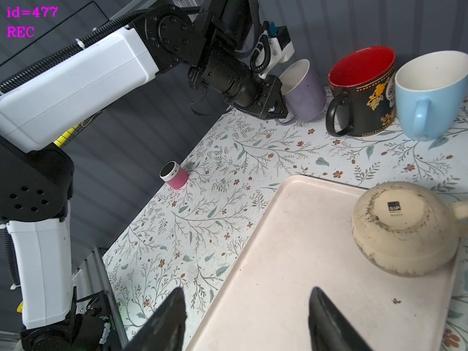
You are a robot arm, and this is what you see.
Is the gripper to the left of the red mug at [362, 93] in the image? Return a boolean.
true
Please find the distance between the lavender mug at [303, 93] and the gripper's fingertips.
38.4 cm
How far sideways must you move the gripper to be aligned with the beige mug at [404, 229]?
right: 15.4 cm
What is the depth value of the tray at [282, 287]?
31.7 cm
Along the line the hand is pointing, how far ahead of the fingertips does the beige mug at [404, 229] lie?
10.3 cm
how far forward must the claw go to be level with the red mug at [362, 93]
30.5 cm
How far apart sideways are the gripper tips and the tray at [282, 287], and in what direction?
right: 5.0 cm
